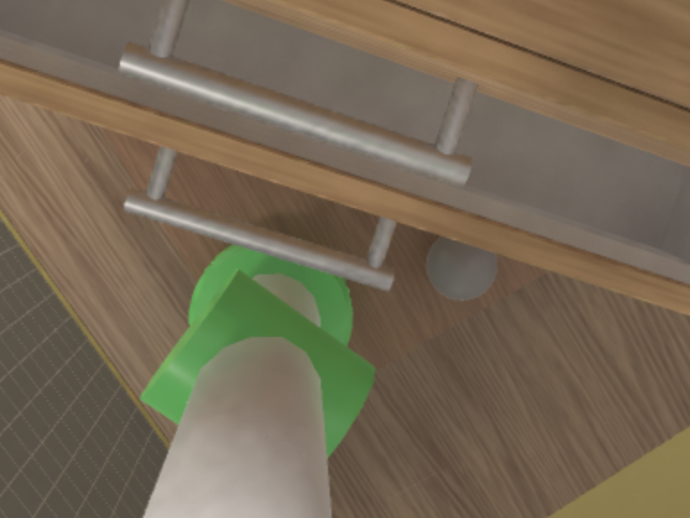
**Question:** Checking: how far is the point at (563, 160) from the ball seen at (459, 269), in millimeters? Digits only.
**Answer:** 266

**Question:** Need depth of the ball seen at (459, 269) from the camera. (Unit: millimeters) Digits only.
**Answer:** 731

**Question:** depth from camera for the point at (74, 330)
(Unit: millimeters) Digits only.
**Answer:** 1694

